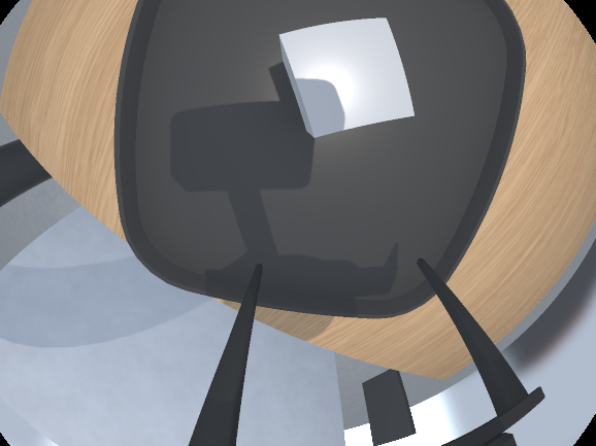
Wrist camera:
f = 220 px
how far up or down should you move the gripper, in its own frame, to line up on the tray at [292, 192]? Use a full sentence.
Seen from the wrist camera, the tray at [292, 192] sits off the gripper axis vertically, at 1.3 in up.
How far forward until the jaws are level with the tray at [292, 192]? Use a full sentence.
Looking down the gripper's axis, the fingertips are behind the tray at [292, 192] by 1.2 in.
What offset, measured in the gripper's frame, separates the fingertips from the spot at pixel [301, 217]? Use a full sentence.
Getting the fingertips onto the spot at pixel [301, 217] requires moving 0.9 in left, 0.6 in up and 1.2 in forward.
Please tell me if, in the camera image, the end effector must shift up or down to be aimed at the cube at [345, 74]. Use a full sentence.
In the wrist camera image, pointing straight at the cube at [345, 74] requires the gripper to move up.
